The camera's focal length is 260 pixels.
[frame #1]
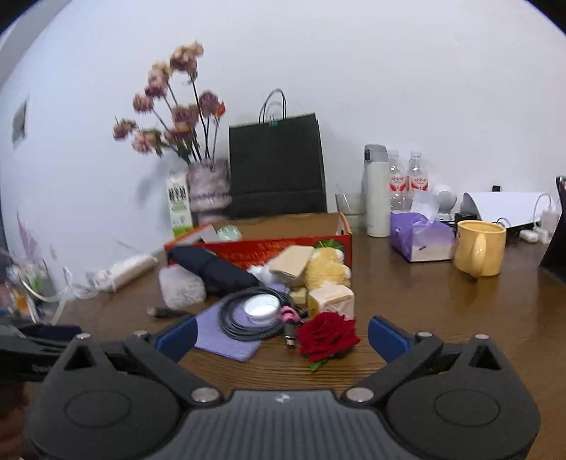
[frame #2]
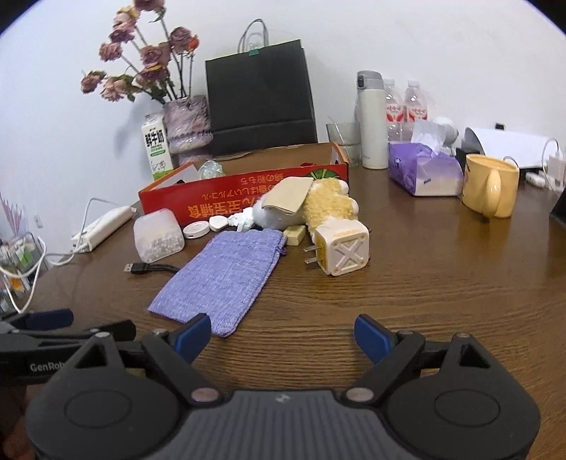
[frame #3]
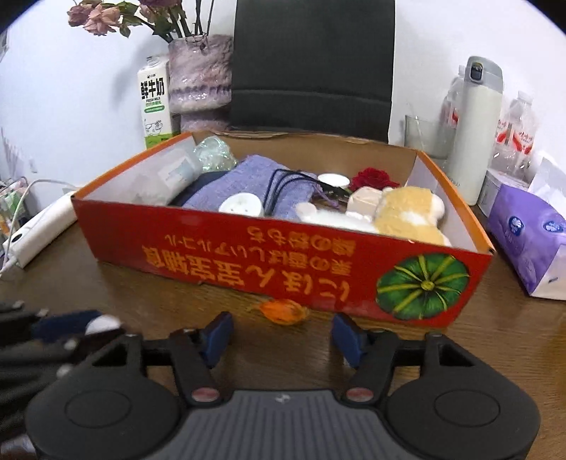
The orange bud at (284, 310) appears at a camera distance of 6.4 inches.
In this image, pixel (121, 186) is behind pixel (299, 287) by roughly 2.5 inches.
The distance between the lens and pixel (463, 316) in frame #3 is 6.6 inches.
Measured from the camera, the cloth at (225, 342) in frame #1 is 10.3 inches away.
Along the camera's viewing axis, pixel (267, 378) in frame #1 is 8.4 inches out.
